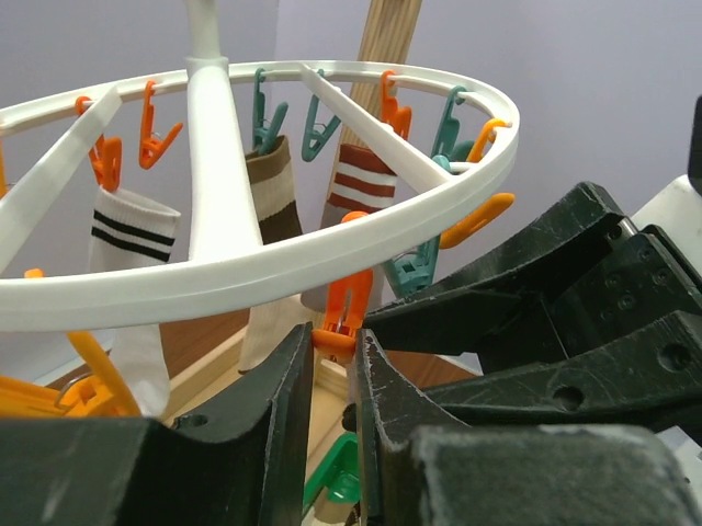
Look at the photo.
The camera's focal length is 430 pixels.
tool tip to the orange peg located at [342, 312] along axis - 0.4 inches
